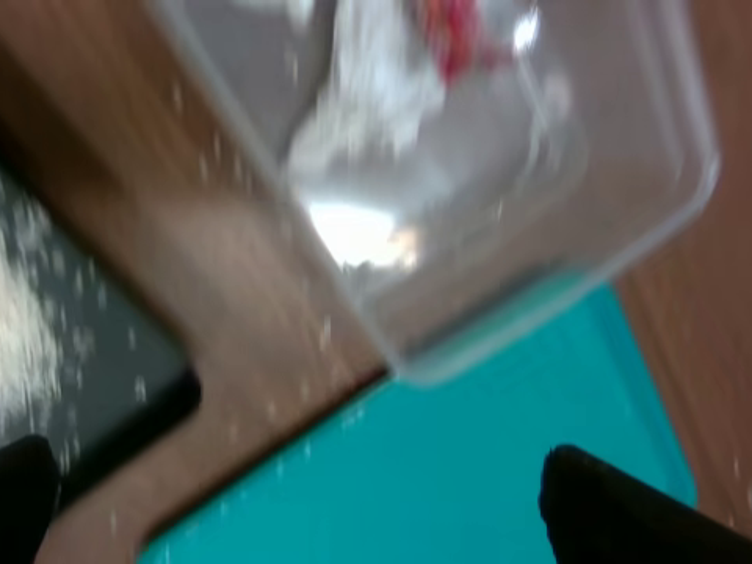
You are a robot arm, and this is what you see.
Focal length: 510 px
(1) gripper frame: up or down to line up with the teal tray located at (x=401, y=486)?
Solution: down
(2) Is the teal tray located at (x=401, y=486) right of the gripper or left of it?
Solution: right
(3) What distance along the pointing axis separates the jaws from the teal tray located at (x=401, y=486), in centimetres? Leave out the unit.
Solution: 21.5
